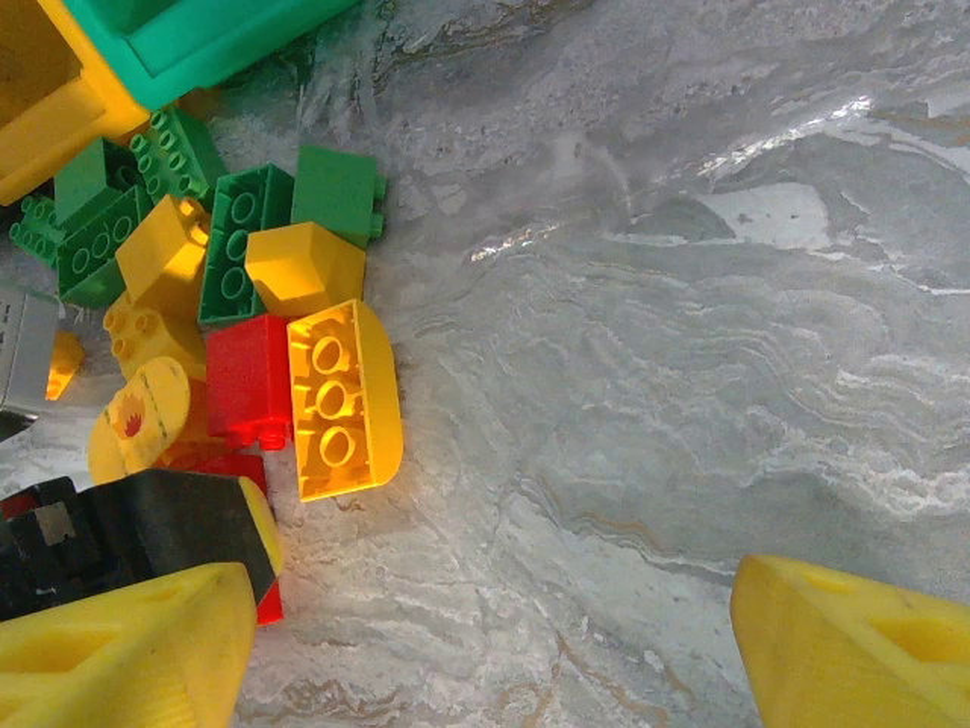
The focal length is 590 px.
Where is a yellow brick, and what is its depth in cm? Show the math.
Location: (305, 272)
Opposite edges: (252, 279), (364, 257)
Apparent span = sqrt((364 - 252)^2 + (279 - 257)^2) = 114 px
Physical span ≈ 4.2 cm
Distance = focal length * physical span / apparent span = 590 * 4.2 / 114 = 21.7 cm
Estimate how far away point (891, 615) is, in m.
0.070
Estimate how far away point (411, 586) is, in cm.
19.9
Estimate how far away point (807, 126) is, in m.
0.169
